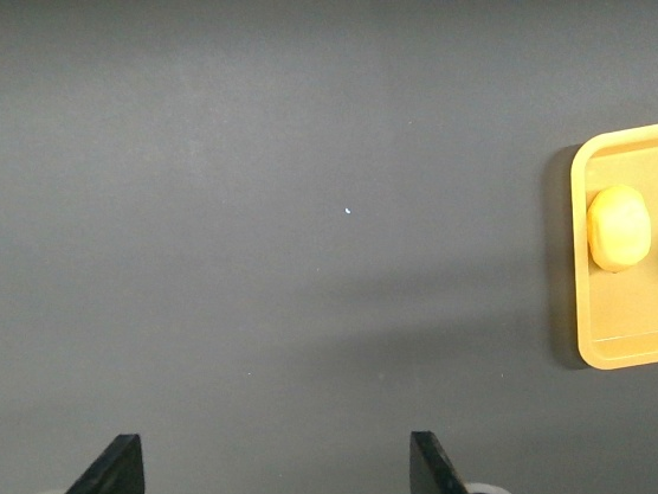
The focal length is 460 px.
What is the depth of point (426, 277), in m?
0.530
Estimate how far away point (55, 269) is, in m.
0.528
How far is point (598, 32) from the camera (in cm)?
47.3
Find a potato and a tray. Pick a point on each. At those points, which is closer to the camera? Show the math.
Potato: pixel (617, 229), depth ≈ 47.0 cm
Tray: pixel (623, 346), depth ≈ 53.5 cm
Depths: 47.0 < 53.5
Closer: potato
